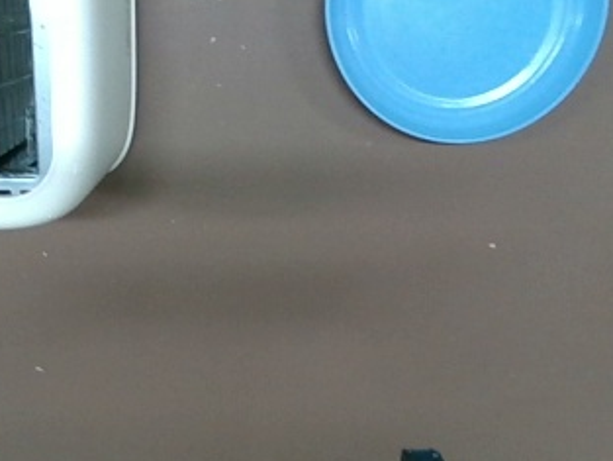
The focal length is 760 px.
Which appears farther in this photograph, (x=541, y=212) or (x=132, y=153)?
(x=541, y=212)

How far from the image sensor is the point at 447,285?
62.1 cm

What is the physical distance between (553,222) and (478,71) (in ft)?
0.45

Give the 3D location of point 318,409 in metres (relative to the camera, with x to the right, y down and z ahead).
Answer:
(0.008, 0.147, 0.645)

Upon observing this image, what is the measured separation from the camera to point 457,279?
0.62 metres

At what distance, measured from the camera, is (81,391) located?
624 mm

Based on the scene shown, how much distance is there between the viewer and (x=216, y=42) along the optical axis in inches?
21.59

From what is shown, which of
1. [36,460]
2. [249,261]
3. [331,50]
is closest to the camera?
[331,50]

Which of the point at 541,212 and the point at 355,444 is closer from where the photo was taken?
the point at 541,212

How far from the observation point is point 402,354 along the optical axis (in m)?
0.64

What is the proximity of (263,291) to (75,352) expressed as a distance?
16.3 cm

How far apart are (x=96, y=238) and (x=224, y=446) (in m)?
0.21

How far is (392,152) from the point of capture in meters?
0.58

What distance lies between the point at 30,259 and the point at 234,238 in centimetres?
16.3

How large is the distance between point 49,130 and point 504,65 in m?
0.33

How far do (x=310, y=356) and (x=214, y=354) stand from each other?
78mm

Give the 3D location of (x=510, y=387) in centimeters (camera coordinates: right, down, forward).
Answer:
(16.5, 12.8, 65.2)

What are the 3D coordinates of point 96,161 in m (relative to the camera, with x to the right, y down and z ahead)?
(-0.123, -0.040, 0.436)

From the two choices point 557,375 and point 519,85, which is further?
point 557,375

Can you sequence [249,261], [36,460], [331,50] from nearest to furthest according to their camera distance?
[331,50] → [249,261] → [36,460]

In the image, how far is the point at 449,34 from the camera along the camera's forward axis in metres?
0.55

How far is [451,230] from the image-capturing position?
0.61 m

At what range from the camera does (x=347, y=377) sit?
0.64 metres
